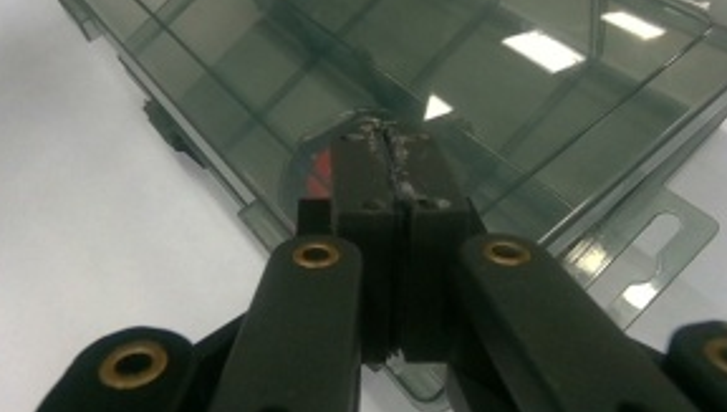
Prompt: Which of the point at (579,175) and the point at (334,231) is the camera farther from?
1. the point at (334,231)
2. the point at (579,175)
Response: 2

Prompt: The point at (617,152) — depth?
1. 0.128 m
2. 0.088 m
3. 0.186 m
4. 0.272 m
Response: 3

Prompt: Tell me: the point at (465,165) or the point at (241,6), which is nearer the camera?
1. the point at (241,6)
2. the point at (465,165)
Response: 2

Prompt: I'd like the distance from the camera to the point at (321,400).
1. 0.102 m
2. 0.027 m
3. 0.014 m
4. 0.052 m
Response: 4

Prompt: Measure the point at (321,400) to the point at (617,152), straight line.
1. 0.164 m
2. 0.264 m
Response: 1

